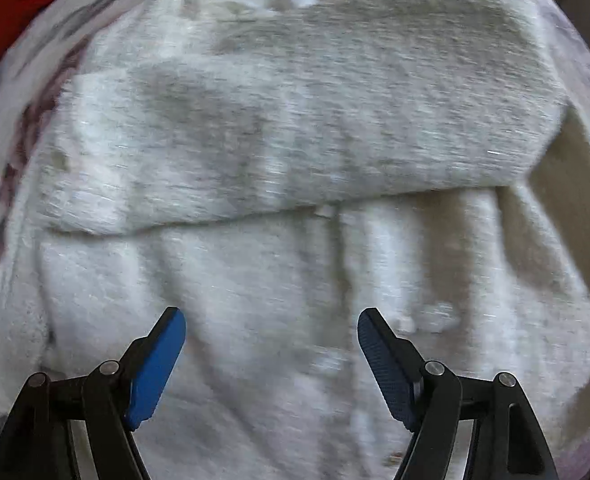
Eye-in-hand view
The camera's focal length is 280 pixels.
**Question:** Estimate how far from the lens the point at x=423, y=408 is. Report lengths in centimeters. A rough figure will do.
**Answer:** 6

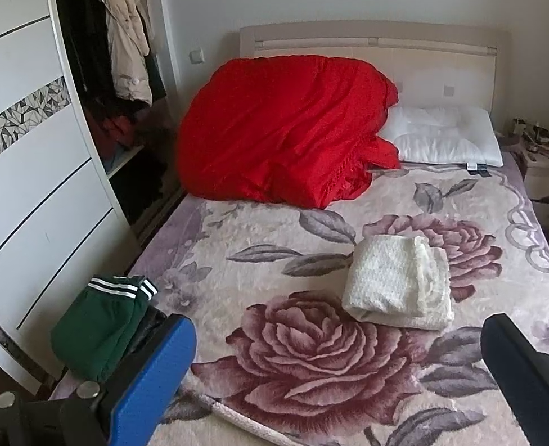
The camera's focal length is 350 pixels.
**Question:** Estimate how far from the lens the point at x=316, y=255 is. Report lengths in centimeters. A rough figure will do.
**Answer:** 109

